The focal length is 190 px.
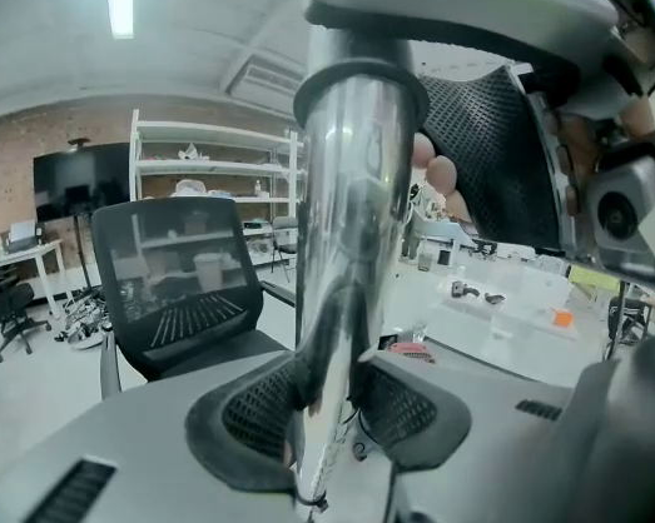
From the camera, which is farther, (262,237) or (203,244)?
(262,237)

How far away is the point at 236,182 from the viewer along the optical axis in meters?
2.67

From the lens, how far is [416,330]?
153.6 cm

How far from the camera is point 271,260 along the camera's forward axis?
9.308 ft

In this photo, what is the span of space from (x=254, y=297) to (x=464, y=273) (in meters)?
3.86

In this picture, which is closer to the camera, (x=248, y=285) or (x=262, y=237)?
(x=248, y=285)

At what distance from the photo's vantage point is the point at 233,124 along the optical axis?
2409 millimetres

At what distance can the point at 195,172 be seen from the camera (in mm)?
2202

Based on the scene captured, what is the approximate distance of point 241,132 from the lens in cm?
198.5

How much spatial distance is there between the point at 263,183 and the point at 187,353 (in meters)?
3.03

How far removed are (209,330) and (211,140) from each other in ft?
9.01

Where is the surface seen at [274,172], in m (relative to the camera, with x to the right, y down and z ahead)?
(-0.770, -1.318, 2.583)

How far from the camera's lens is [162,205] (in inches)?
19.12

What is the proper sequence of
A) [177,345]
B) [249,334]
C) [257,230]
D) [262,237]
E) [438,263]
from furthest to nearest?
[438,263]
[262,237]
[257,230]
[249,334]
[177,345]

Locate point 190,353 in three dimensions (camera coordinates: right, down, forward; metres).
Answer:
(-0.471, 0.321, 0.537)

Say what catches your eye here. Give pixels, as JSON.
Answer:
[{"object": "red brick wall", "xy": [1, 149]}, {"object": "wand", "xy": [352, 182]}]

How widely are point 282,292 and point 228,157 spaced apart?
2822 millimetres

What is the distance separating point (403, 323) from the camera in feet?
5.41
